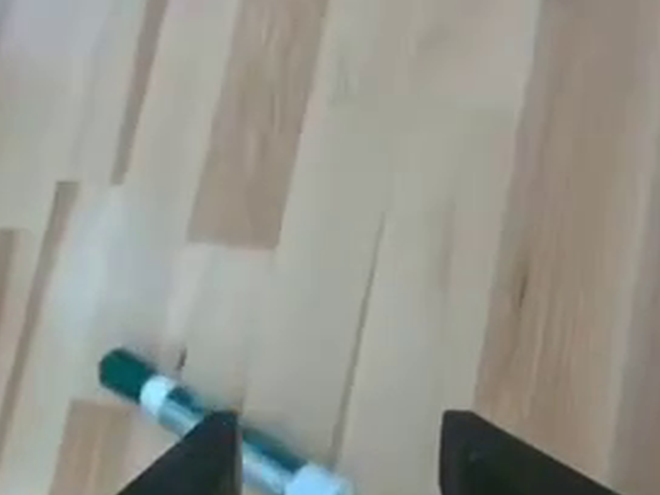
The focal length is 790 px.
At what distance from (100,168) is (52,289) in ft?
0.199

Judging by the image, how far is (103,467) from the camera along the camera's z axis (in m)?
0.313

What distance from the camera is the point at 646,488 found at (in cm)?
22.6

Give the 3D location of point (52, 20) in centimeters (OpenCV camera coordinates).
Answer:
(-14.7, -11.9, 41.1)

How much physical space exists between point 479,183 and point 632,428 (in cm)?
9.4

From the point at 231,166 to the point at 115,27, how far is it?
114 millimetres

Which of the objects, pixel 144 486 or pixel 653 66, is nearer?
pixel 144 486

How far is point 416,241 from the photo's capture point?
0.281 m

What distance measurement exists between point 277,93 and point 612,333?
16.3 cm

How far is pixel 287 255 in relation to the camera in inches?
11.91

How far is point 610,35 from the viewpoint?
271 mm

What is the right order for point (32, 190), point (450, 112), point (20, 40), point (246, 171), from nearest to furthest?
point (450, 112) < point (246, 171) < point (32, 190) < point (20, 40)

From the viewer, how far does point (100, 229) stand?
35.2 cm

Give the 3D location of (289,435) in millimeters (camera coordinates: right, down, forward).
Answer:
(-15, 68, 280)

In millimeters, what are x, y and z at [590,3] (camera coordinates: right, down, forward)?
(86, -81, 277)

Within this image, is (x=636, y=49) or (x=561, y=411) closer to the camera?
(x=561, y=411)

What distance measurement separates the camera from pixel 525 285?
0.258 meters

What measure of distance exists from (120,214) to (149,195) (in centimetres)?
1.7

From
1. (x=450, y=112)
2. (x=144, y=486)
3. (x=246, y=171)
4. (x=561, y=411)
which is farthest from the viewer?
(x=246, y=171)

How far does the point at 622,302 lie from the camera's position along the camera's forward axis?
0.800 feet

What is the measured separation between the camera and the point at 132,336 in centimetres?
32.6

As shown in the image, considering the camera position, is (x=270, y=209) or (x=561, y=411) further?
(x=270, y=209)

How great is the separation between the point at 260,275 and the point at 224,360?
36mm
